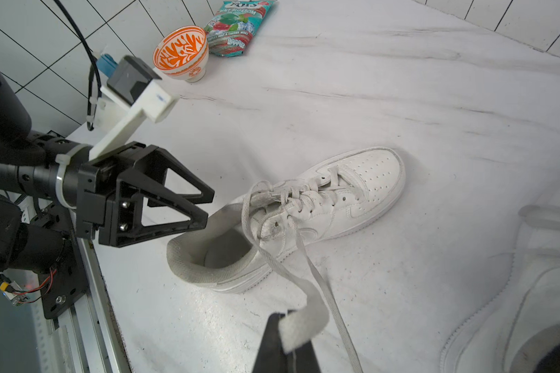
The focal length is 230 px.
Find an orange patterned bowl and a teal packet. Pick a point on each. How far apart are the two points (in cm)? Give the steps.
Orange patterned bowl: pixel (181, 52), depth ≈ 49.4 cm
Teal packet: pixel (232, 27), depth ≈ 48.6 cm
Gap in the image plane ≈ 11.8 cm
Depth gap = 49.4 − 48.6 = 0.8 cm
Total distance = √(gap in the image plane² + depth gap²) = √(11.8² + 0.8²) = 11.8 cm
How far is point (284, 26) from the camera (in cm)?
49.4
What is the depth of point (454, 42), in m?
0.377
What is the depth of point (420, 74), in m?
0.370
